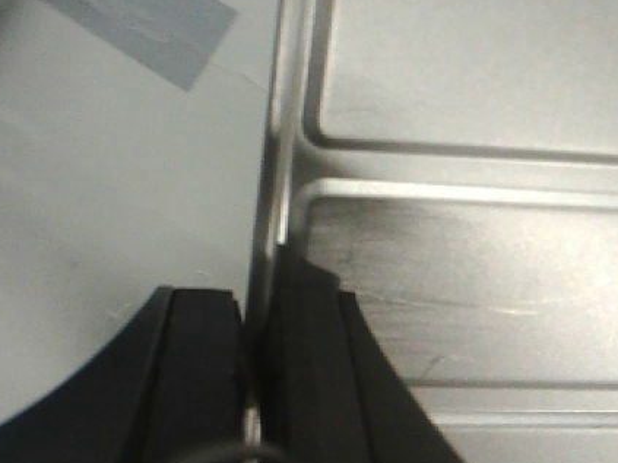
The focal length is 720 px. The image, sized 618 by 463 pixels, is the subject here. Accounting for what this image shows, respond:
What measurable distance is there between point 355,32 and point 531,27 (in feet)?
0.11

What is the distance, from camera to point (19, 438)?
67 mm

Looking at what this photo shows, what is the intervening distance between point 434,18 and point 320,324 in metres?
0.06

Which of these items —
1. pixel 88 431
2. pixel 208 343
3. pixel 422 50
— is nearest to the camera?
pixel 88 431

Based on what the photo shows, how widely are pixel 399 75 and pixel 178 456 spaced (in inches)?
3.18

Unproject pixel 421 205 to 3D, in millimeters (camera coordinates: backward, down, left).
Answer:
(-139, -5, -21)

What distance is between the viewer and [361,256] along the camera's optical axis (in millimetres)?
139

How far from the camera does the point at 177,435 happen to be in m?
0.08

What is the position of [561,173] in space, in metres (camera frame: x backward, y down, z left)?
(-0.144, -0.011, -0.048)

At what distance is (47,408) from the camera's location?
73 mm

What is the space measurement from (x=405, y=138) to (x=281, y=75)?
0.087 ft

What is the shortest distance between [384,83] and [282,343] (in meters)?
0.06

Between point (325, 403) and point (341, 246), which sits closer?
point (325, 403)

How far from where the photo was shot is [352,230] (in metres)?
0.14

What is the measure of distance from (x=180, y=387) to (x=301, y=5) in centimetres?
6.8

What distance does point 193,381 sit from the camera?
87 millimetres

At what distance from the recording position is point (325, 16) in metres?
0.12

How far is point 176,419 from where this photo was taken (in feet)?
0.27

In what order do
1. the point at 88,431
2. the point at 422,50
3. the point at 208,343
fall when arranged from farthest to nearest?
the point at 422,50
the point at 208,343
the point at 88,431

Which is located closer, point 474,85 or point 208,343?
point 208,343

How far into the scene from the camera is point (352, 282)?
0.458ft

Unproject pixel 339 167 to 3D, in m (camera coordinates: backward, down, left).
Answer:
(-0.131, -0.012, -0.006)

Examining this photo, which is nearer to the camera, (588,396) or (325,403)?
(325,403)
